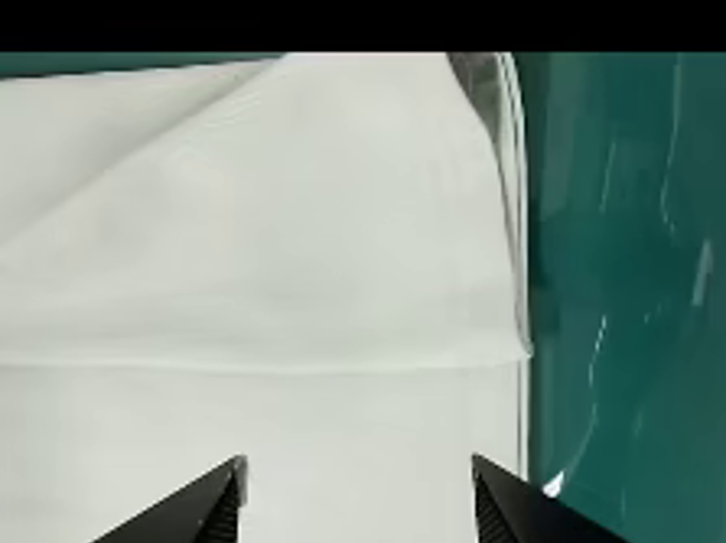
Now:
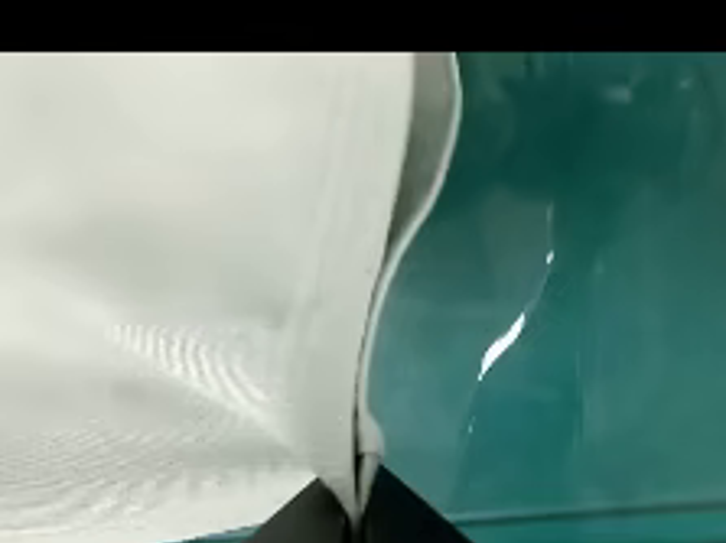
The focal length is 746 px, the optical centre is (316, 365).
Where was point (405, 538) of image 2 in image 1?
on the gripper
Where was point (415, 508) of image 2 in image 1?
on the gripper
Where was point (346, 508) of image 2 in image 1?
on the gripper
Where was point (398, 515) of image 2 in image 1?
on the gripper
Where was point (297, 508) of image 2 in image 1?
on the gripper
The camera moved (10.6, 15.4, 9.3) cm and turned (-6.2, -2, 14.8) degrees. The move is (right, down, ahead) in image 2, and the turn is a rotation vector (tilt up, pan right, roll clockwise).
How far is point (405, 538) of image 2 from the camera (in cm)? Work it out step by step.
In image 1: it moves with the camera, so can't triangulate
Estimated depth ≈ 12.2 cm
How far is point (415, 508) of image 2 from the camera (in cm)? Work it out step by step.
In image 1: it moves with the camera, so can't triangulate
Estimated depth ≈ 13.5 cm
